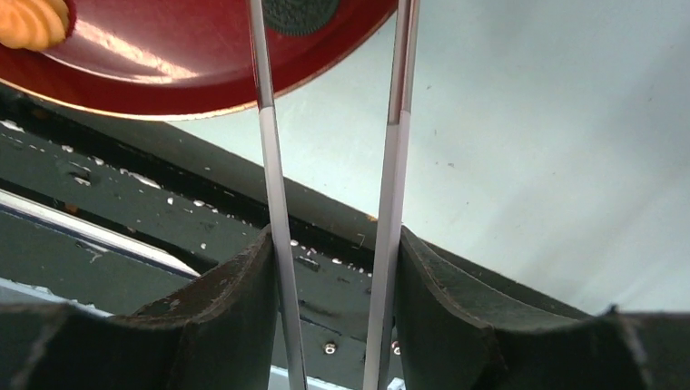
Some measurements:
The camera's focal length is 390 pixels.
* **which nearer pixel (470, 200) vs pixel (136, 99):** Pixel (136, 99).
* **which nearer pixel (431, 89) vs pixel (547, 354):** Pixel (547, 354).
* **which nearer the plate at (180, 44) vs pixel (613, 277):** The plate at (180, 44).
* **which nearer pixel (434, 1) vs pixel (14, 238):** Pixel (434, 1).
